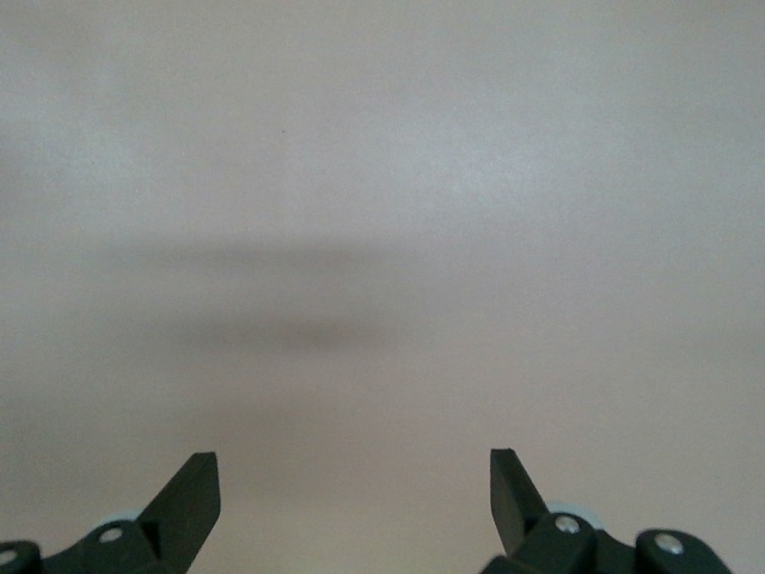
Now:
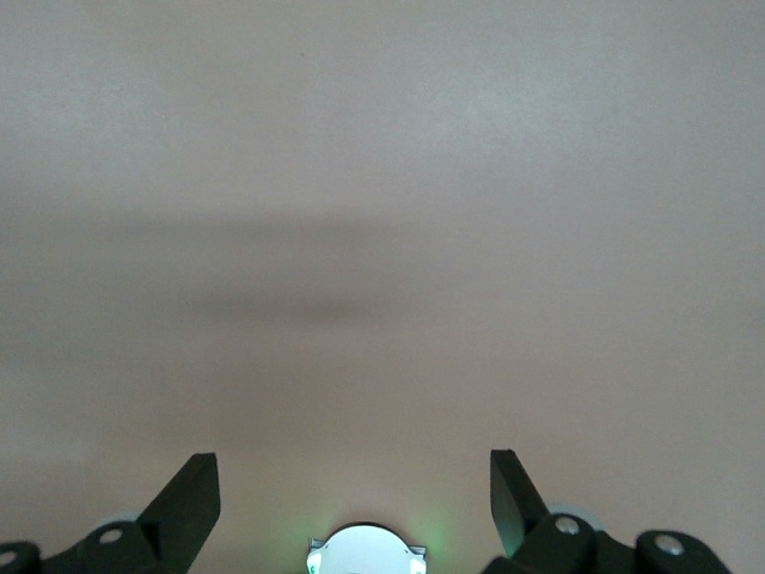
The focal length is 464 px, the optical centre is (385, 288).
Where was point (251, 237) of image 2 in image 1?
[224, 316]
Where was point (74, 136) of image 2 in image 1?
[37, 210]
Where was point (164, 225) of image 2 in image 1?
[130, 303]
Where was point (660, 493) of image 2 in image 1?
out of view
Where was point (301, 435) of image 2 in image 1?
[274, 528]
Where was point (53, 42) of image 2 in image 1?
[20, 116]
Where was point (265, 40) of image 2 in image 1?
[243, 117]
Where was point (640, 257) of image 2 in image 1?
[630, 339]
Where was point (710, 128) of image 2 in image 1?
[694, 211]
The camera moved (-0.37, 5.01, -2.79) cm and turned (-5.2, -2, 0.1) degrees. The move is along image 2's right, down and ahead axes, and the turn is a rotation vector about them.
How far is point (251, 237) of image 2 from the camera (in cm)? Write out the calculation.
Same point in image 1: (224, 316)
Lens distortion: small
Without the rotation = (224, 316) rotated by (5.2, 2, -0.1) degrees = (242, 274)
Parallax in y = 274 − 237 = 37 px
Pixels from centre = 274 − 288 = -14 px
Depth = (focal length × move down − pixels from centre × move ahead) ÷ parallax = (464 × 5.01 − (-14) × (-2.79)) ÷ 37 = (2324.64 − 39.06) ÷ 37 = 2285.58 ÷ 37 = 61.8 cm
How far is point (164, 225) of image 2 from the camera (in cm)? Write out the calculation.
Same point in image 1: (130, 303)
Lens distortion: small
Without the rotation = (130, 303) rotated by (5.2, 2, -0.1) degrees = (150, 261)
Parallax in y = 261 − 225 = 36 px
Pixels from centre = 261 − 288 = -27 px
Depth = (focal length × move down − pixels from centre × move ahead) ÷ parallax = (464 × 5.01 − (-27) × (-2.79)) ÷ 36 = (2324.64 − 75.33) ÷ 36 = 2249.31 ÷ 36 = 62.5 cm
